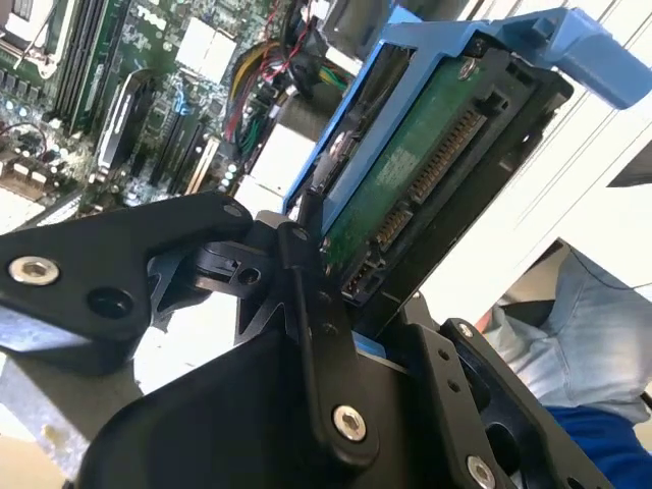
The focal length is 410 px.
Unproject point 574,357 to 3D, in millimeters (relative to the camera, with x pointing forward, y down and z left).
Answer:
(872, 250, -545)

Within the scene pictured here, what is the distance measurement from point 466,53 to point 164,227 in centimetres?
8.7

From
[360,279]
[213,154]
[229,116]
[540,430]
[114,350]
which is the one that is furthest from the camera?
[213,154]

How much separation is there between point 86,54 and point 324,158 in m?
0.344

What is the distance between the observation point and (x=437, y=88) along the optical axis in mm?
109

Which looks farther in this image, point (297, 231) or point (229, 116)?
point (229, 116)

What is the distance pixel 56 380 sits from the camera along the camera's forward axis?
2.47 inches

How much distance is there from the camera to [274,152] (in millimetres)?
294

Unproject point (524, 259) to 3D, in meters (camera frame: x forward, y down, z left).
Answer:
(0.536, 0.022, -0.267)

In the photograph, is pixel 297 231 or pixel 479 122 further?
pixel 297 231

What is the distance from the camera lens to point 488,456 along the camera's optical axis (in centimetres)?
7.5

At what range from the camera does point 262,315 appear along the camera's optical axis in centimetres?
10.4

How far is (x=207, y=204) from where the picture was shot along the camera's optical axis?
4.15 inches

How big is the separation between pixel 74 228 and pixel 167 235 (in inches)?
0.70

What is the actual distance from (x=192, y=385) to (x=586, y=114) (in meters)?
0.522

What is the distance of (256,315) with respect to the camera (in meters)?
0.108

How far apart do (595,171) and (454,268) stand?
20.1 cm

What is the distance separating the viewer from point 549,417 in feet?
0.319

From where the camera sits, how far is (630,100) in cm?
8.0

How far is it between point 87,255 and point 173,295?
2.9 centimetres

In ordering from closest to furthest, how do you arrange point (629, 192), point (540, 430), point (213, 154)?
point (540, 430) → point (213, 154) → point (629, 192)

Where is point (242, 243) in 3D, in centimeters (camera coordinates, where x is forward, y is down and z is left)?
(10.9, 0.0, 2.2)

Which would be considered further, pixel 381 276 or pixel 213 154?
pixel 213 154
